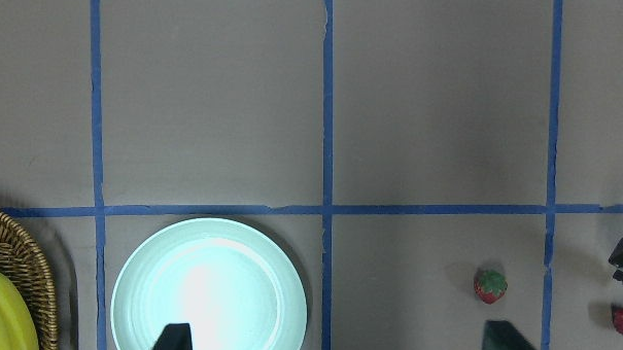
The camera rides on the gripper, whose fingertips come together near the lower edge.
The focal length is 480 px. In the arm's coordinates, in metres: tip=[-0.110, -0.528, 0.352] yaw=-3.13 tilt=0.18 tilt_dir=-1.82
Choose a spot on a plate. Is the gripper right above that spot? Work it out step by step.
Plate: at (212, 274)
Going straight down, the gripper lands at: (305, 246)
Gap right in the picture ≈ -0.097 m
Gap up in the picture ≈ -0.026 m
Picture right, in the arm's axes = (cos(yaw), sin(yaw)) = (cos(-3.13), sin(-3.13)) = (-1.000, -0.012)
Picture up, in the arm's axes = (-sin(yaw), cos(yaw)) = (0.012, -1.000)
Move = gap right × picture right + gap up × picture up = -0.097 × (-1.000, -0.012) + (-0.026) × (0.012, -1.000) = (0.097, 0.027) m
New position = tip + move = (-0.110, -0.528) + (0.097, 0.027) = (-0.013, -0.501) m
Length of the move = √(0.097² + 0.027²) = 0.101 m
Lined up (within 0.02 m)? 0.101 ≥ 0.02, so no
